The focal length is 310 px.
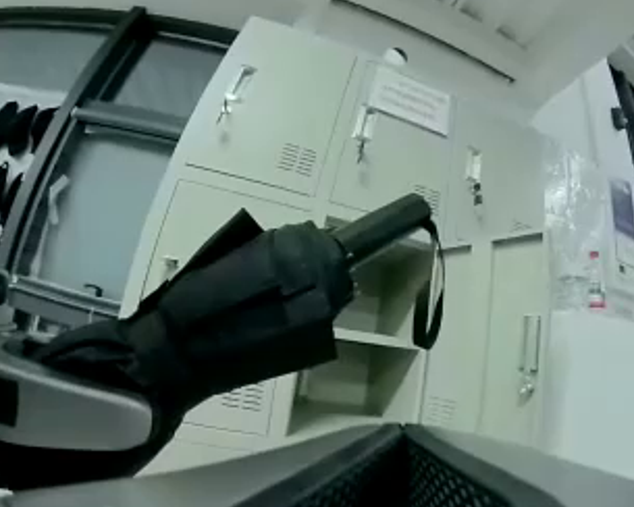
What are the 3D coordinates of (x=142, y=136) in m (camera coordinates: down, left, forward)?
(-0.521, 0.801, 1.378)

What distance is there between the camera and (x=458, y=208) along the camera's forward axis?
67.4cm

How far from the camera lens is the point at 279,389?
1.738 ft

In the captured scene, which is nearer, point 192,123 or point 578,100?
point 192,123

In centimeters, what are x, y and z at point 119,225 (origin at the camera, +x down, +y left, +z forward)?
(-11.9, 81.3, 126.7)

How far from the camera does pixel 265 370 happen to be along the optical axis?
17.8cm

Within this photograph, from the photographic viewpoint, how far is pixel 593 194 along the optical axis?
912mm

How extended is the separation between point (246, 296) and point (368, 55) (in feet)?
2.67

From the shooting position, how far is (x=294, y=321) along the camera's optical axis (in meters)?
0.17

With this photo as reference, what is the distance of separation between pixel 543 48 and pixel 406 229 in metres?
1.89

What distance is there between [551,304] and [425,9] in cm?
169.5

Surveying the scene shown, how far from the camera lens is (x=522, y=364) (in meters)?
0.40

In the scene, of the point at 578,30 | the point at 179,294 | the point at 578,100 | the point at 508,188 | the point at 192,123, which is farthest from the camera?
the point at 578,100

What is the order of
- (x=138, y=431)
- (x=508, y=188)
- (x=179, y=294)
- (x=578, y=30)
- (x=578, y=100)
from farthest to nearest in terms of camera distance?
(x=578, y=100), (x=578, y=30), (x=508, y=188), (x=179, y=294), (x=138, y=431)

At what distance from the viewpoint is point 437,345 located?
56.7 cm

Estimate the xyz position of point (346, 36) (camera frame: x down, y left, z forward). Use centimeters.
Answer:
(-104.8, -8.8, 137.8)

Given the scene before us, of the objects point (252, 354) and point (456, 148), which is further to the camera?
point (456, 148)

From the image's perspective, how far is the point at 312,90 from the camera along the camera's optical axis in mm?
697

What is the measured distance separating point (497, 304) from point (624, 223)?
1.81 meters

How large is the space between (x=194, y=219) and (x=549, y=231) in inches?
24.66

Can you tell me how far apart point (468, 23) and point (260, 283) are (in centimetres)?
196.4

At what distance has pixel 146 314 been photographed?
0.17 meters

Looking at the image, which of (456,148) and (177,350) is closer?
(177,350)
